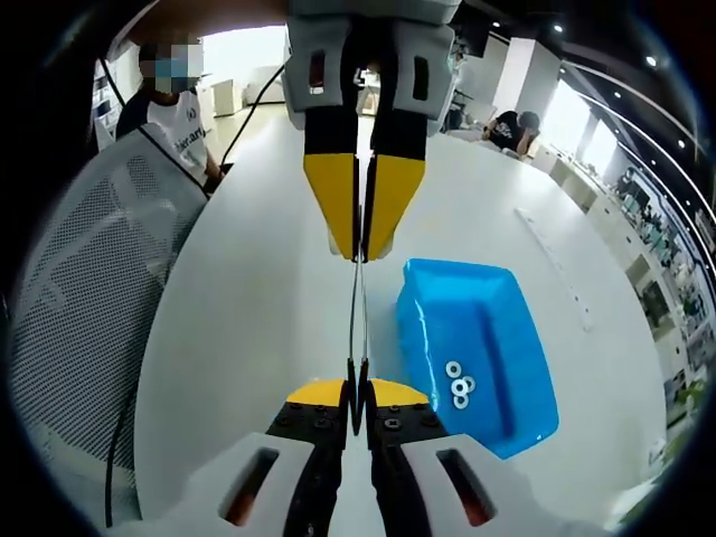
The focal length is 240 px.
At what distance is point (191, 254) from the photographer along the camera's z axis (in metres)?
0.23

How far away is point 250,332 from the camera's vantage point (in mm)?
184

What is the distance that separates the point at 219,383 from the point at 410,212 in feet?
1.03

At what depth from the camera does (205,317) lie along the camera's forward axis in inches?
7.24

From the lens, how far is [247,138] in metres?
2.21

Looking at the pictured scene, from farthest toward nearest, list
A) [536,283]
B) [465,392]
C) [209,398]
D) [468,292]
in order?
1. [536,283]
2. [468,292]
3. [465,392]
4. [209,398]

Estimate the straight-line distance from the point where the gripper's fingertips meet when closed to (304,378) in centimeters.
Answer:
6.8

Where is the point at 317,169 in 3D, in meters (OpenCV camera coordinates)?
(-0.017, -0.041, 0.087)

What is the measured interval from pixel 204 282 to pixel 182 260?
5.1cm

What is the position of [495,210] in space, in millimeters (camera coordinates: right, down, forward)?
(259, -121, 393)

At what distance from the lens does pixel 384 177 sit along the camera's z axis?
0.291 feet

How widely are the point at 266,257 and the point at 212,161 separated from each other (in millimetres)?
777

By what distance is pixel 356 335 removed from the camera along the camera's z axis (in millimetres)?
201

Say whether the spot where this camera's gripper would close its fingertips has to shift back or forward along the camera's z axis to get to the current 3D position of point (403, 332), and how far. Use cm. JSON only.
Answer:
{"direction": "forward", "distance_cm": 7.4}

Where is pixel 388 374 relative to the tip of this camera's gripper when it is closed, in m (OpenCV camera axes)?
(0.019, 0.021, 0.057)

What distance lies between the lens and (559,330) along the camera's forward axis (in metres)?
0.23

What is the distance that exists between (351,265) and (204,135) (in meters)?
0.86

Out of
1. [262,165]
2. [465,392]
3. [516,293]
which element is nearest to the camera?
[465,392]

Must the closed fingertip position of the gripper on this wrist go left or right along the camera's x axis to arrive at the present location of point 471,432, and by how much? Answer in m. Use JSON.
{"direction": "right", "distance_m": 0.090}

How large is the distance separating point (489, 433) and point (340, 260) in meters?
0.23

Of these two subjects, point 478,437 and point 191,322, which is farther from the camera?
point 191,322

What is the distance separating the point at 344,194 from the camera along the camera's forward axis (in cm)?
9.1

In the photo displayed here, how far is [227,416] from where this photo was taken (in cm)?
13.6

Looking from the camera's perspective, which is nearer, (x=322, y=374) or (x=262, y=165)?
(x=322, y=374)

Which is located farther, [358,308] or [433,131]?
[358,308]

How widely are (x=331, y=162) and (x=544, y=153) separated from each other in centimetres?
342.2

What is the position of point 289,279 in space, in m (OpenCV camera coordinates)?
(-0.071, 0.006, 0.227)
